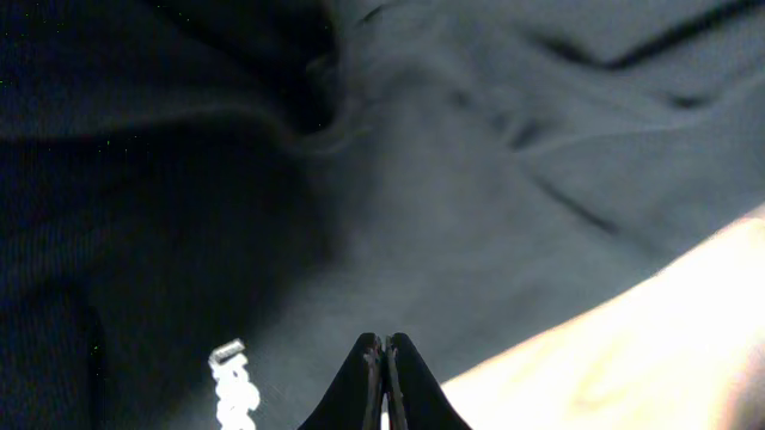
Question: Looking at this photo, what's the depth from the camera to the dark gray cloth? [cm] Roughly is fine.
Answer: 12 centimetres

